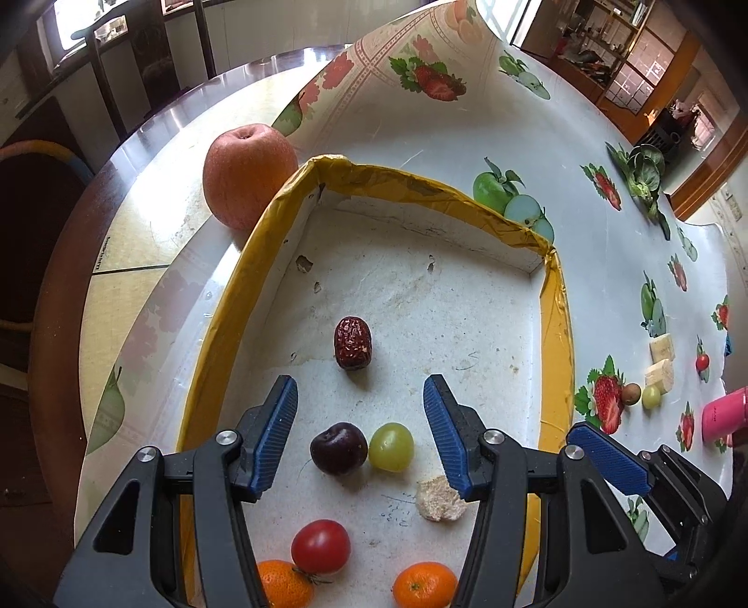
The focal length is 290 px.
Reading the picture downward from its upper edge, which comes last, the apple located at (250,161) or the red date located at (351,332)?
=> the red date
Moving the apple located at (250,161) away from the photo's centre by pulling: which side is the puller on, right or left?
=> left
